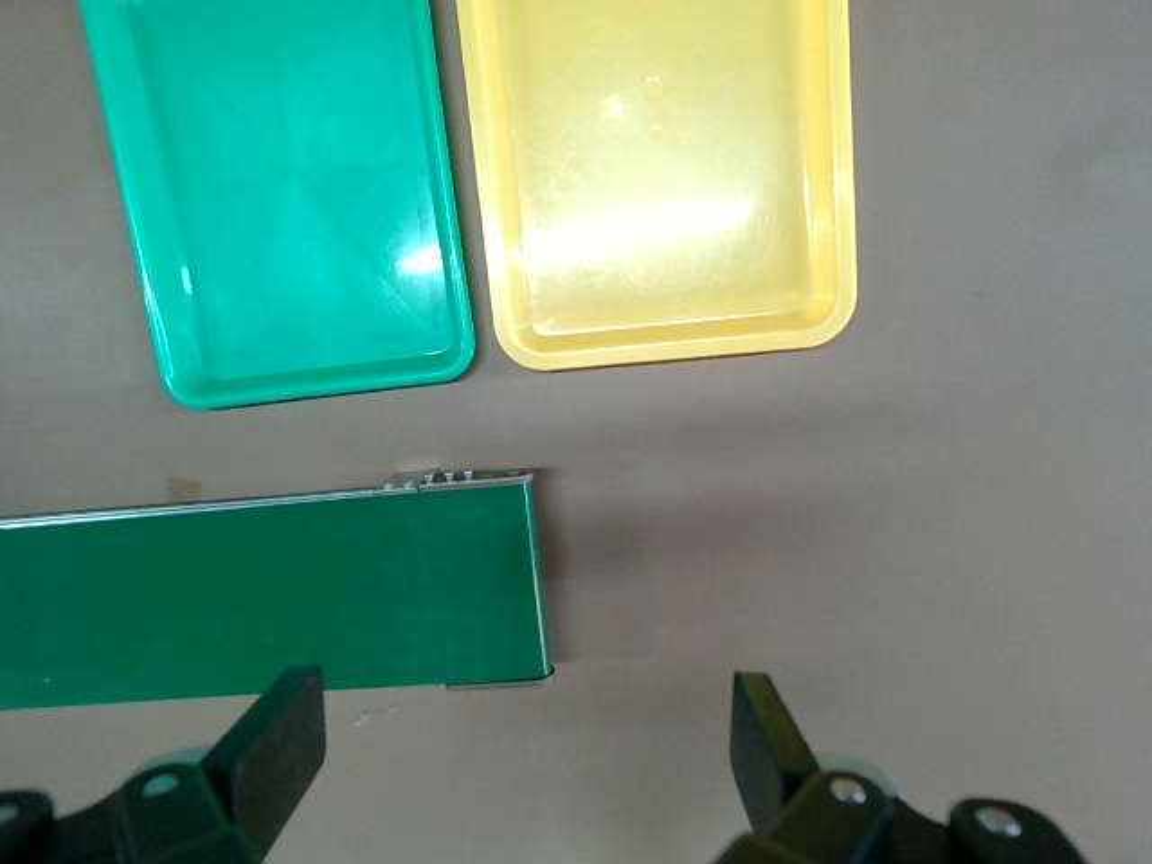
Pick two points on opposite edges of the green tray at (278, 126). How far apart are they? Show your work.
Real span ≈ 24.9 cm
Opposite edges: (126, 209), (449, 165)
Apparent span = √((449 - 126)² + (209 - 165)²) = 326 px
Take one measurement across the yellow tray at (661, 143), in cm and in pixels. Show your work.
Real span ≈ 26.5 cm
Opposite edges: (478, 185), (853, 172)
Apparent span = √((853 - 478)² + (185 - 172)²) = 375 px
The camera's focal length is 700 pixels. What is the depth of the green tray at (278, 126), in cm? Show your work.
Distance = focal length × real span / apparent span = 700 × 24.9 / 326 = 53.5 cm
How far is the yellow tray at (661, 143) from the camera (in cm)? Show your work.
Distance = focal length × real span / apparent span = 700 × 26.5 / 375 = 49.5 cm
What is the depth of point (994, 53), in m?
0.490
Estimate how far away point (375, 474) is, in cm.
57.3
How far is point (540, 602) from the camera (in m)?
0.513
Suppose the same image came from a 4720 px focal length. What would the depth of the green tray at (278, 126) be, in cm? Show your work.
Distance = focal length × real span / apparent span = 4720 × 24.9 / 326 = 360.5 cm
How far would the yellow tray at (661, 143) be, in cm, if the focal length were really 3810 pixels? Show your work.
Distance = focal length × real span / apparent span = 3810 × 26.5 / 375 = 269.2 cm
